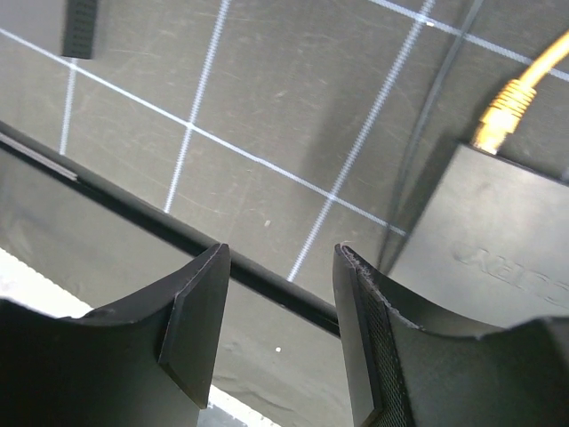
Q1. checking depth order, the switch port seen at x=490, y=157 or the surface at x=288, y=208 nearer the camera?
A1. switch port seen at x=490, y=157

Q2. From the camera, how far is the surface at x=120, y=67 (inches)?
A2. 9.6

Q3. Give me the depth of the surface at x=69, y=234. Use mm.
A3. 304

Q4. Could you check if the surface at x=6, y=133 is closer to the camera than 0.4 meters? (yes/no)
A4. Yes

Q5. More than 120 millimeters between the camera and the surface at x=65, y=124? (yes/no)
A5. Yes

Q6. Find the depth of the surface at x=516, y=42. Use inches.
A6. 6.6

